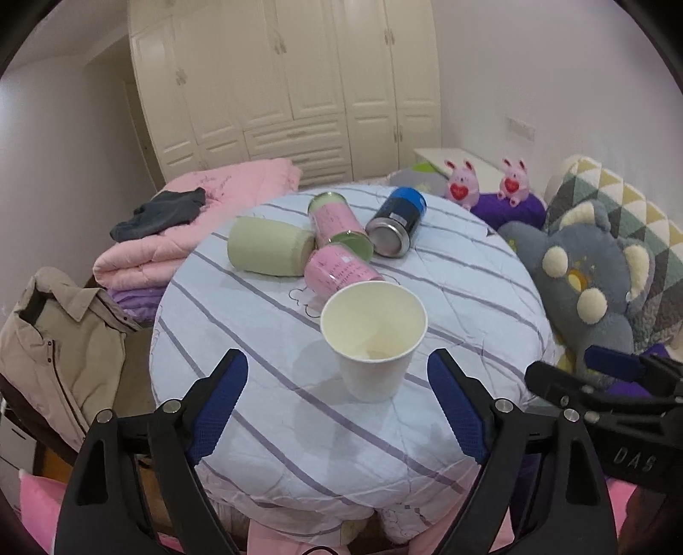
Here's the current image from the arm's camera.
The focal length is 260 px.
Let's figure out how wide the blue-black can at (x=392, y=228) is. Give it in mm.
roughly 56 mm
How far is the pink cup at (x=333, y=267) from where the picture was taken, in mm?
Its depth is about 268 mm.
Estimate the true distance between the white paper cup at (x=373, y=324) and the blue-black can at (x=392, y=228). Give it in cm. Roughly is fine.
I'd say 15 cm.
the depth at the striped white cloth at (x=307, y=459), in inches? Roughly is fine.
I'd estimate 7 in.
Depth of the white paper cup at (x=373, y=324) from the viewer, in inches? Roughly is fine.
The depth is 9 in.
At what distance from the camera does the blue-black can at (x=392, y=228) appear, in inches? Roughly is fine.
It's 13 in away.
